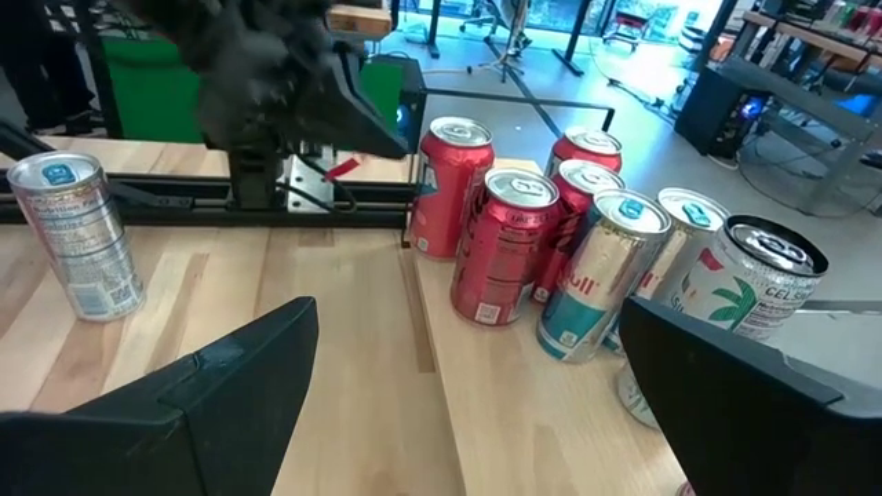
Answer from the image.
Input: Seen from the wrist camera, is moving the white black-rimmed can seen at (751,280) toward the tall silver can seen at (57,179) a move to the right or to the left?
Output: Left.
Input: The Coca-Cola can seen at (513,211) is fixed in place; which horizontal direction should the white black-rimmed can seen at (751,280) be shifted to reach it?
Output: Left.
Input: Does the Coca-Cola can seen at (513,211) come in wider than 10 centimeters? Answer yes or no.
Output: No.
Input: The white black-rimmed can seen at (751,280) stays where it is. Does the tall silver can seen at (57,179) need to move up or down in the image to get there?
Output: Down.
